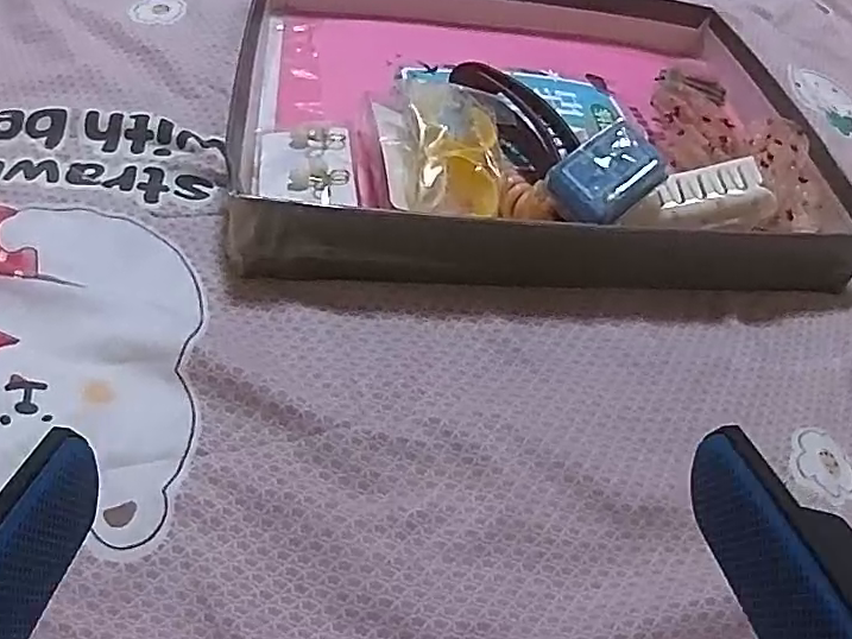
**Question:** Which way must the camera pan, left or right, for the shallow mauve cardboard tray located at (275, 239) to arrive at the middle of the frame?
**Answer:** left

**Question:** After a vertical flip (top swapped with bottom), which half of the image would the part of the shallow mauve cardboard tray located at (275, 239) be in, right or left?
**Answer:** left

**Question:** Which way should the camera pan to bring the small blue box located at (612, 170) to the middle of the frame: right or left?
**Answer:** right

